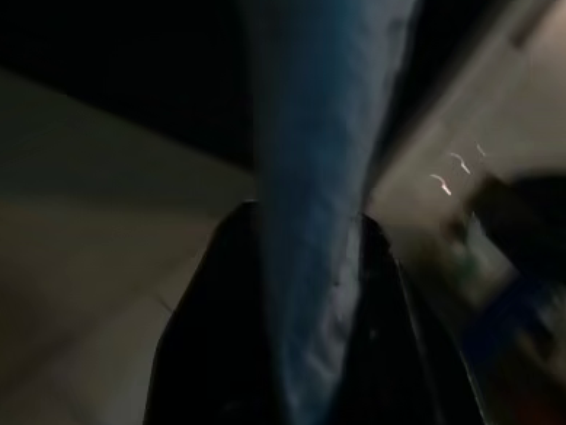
depth of the surface at <108, 112>: 0.822 metres
measured distance the surface at <309, 367> to the surface at <29, 82>: 0.860 metres
Euclidean distance the surface at <323, 386> to the surface at <108, 112>: 0.813 metres
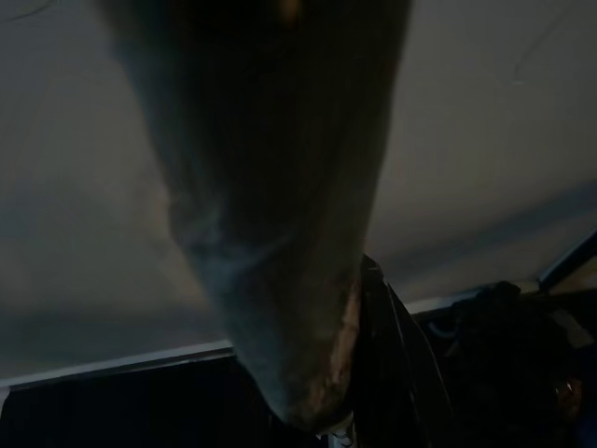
depth of the surface at <376, 304>: 0.074 metres
measured distance the surface at <30, 187> to the surface at <463, 337>: 0.574 metres
Euclidean distance the surface at <298, 427> to the surface at <376, 304>: 0.027 metres
